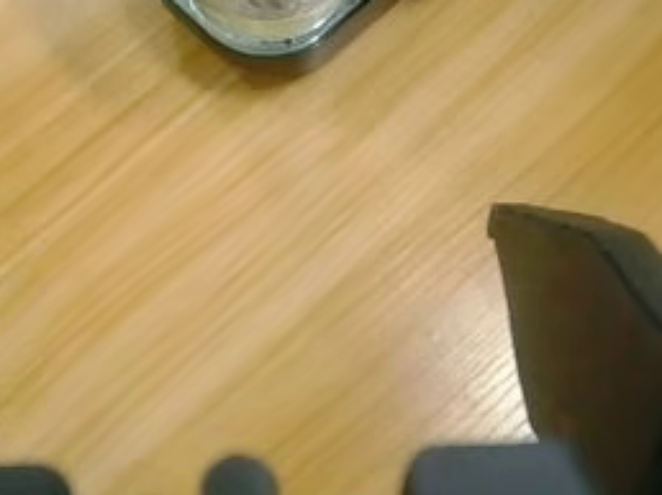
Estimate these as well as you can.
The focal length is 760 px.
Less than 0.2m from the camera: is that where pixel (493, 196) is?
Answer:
nope
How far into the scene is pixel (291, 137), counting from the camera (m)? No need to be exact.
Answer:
0.30
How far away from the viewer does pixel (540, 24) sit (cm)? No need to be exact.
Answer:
33
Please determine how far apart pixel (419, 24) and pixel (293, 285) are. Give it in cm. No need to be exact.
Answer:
12
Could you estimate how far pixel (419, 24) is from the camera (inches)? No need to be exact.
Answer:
13
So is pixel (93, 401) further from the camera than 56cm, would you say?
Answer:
nope
